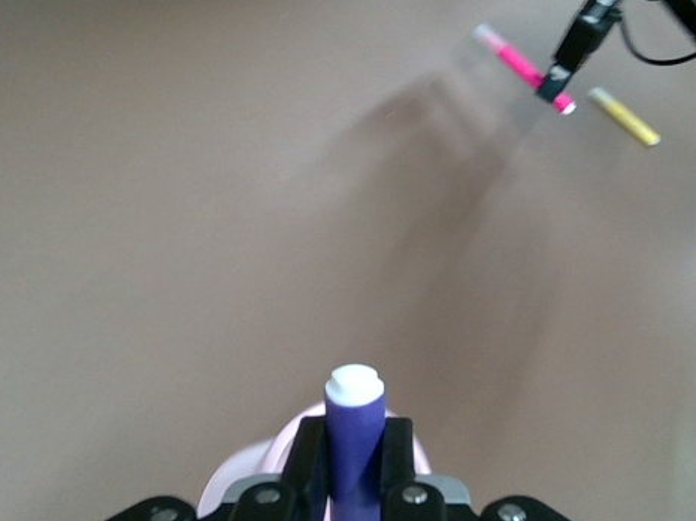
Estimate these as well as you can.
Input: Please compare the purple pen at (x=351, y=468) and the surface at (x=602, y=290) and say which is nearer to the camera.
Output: The purple pen at (x=351, y=468).
